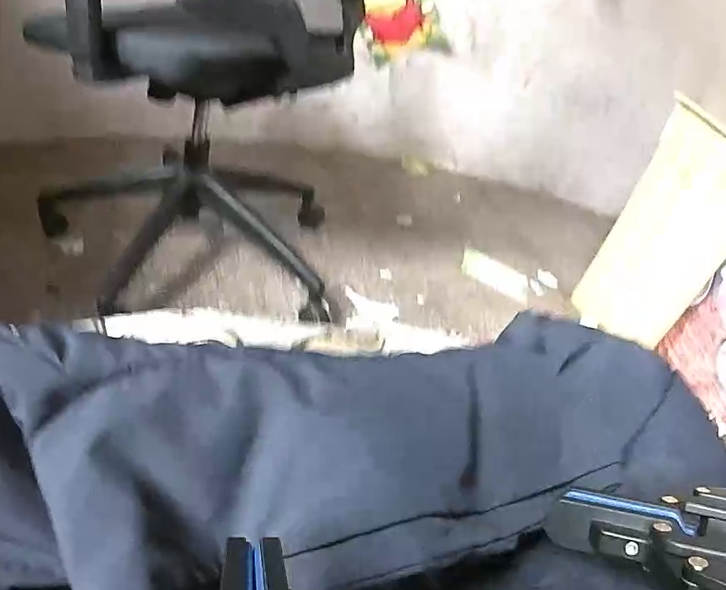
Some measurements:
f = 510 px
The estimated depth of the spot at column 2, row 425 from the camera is 14.3 centimeters.
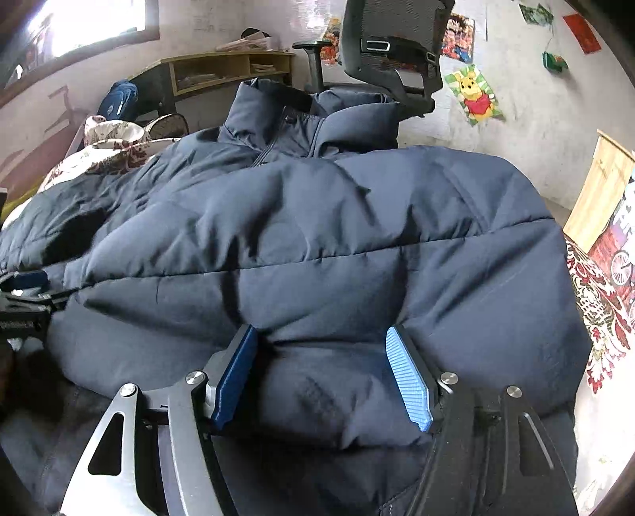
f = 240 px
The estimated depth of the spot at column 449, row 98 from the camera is 115.8 centimeters.
